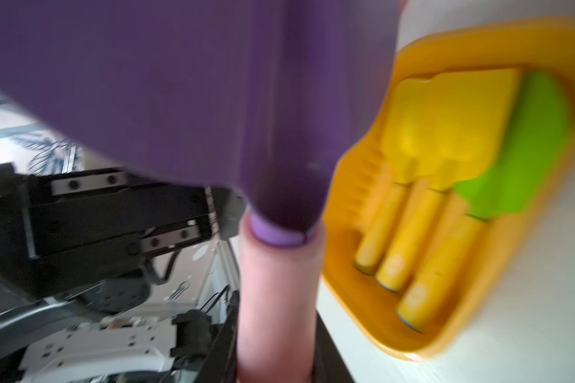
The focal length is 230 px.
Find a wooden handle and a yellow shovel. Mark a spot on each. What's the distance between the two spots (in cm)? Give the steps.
Wooden handle: pixel (425, 296), depth ≈ 19.2 cm
Yellow shovel: pixel (469, 105), depth ≈ 20.1 cm
Offset in the image plane ≈ 15.8 cm
Depth offset = 20.1 - 19.2 = 0.9 cm
Straight-line distance = √(offset in the image plane² + depth offset²) = √(15.8² + 0.9²) = 15.8 cm
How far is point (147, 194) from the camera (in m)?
0.13
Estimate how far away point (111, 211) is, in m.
0.12
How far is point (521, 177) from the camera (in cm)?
17.0
